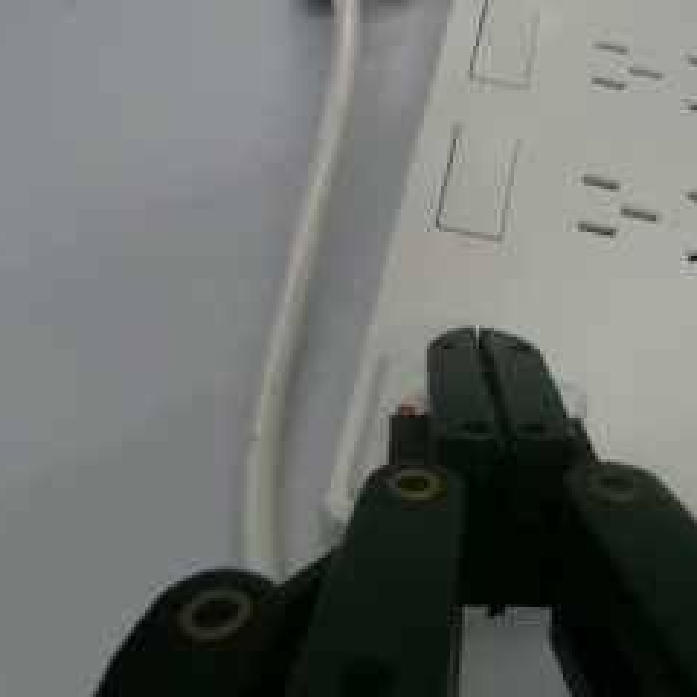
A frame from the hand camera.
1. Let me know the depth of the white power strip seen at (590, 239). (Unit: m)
0.130 metres
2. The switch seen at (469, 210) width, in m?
0.014 metres
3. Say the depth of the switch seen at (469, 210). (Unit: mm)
130 millimetres
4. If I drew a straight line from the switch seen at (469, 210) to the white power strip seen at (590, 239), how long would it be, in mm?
26 millimetres
